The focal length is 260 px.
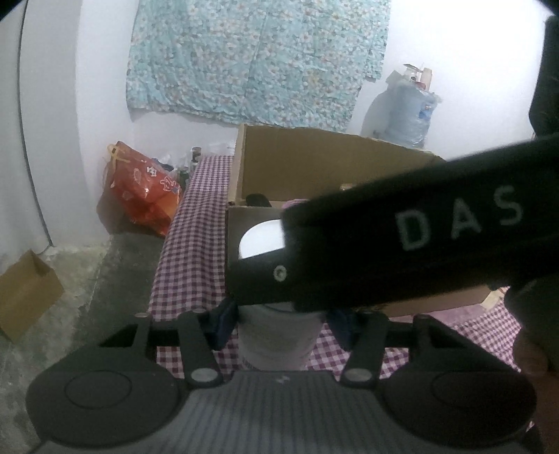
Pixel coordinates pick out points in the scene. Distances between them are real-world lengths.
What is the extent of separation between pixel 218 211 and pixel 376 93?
147.7cm

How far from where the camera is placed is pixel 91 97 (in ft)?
2.222

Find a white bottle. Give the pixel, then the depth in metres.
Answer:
[279,335], 0.114 metres

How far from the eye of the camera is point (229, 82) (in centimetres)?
118.2

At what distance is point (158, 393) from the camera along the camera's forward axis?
4.8 cm

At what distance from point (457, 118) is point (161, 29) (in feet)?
6.578

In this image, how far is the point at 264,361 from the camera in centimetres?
13.0

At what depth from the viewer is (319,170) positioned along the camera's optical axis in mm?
370

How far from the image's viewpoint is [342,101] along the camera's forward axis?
1.369 meters

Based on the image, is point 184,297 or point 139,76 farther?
point 139,76

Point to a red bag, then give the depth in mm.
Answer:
(143, 188), 856 mm

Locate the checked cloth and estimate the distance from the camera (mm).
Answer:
(195,244), 297 mm

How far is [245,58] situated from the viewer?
3.665ft

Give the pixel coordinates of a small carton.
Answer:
(24,293)

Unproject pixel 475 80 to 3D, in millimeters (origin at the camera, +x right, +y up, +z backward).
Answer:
(1483, 1153, -1271)

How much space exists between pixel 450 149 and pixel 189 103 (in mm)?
1841

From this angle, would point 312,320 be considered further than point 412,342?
Yes

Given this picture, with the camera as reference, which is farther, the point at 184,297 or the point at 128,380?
the point at 184,297

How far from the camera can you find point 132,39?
2.909 ft

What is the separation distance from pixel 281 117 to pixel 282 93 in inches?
5.61

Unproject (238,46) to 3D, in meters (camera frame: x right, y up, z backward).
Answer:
(-0.215, 0.956, -1.068)
